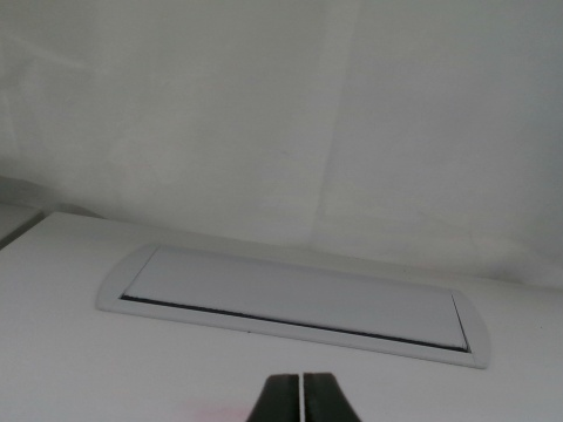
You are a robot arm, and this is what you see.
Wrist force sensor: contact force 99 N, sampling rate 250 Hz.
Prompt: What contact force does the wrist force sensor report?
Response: The wrist force sensor reports a contact force of 99 N.

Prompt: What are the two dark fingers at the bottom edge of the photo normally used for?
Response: They are normally used for grasping and holding objects.

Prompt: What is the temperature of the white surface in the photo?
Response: The temperature of the white surface cannot be determined from the photo.

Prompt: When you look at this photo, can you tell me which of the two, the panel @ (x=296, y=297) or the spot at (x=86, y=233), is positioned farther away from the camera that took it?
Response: spot at (x=86, y=233)

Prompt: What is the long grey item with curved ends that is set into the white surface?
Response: It is a panel with a rectangular flap or cover in its middle.

